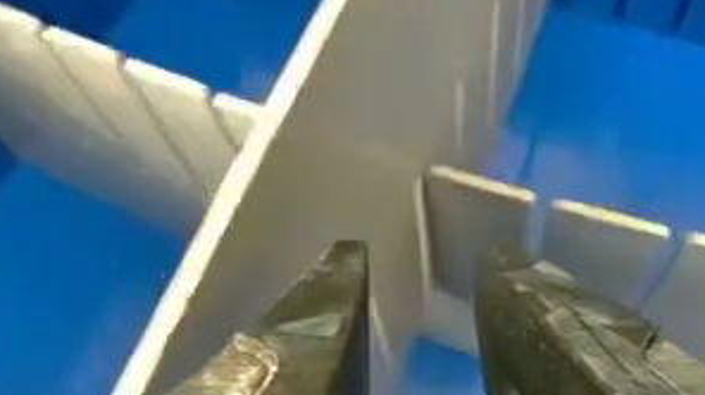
Distance of the point at 310,74 from the lens? 4.6 inches
Please verify whether the lens is less than 20 inches from the point at 622,267. (Y/N) Y
From where the camera stands, is the point at 256,162 or the point at 432,236 closer? the point at 256,162
How far from the camera would you say the point at 234,374 is? 2.7 inches
What's the distance from my viewpoint to the point at 627,389? 2.6 inches
How far from the camera would you say the point at 334,117 is? 5.2 inches
Not the pixel distance, the real one: how far is the point at 234,374 from the point at 432,236? 6.4 inches
